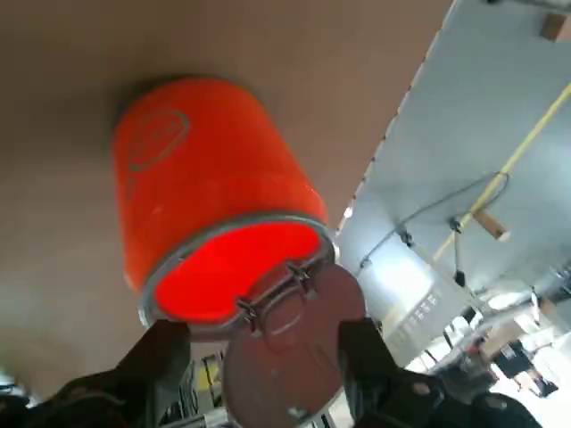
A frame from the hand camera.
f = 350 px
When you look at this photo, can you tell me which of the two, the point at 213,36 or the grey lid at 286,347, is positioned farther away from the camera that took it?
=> The point at 213,36 lies farther out.
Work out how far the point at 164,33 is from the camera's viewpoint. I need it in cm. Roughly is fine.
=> The camera is 31 cm from the point at 164,33.
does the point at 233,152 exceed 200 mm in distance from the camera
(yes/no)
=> yes
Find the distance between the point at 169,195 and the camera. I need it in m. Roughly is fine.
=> Maybe 0.24 m.
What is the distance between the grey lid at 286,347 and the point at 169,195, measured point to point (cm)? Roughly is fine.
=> Around 15 cm.
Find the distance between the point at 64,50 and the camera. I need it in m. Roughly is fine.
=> Somewhere near 0.29 m.
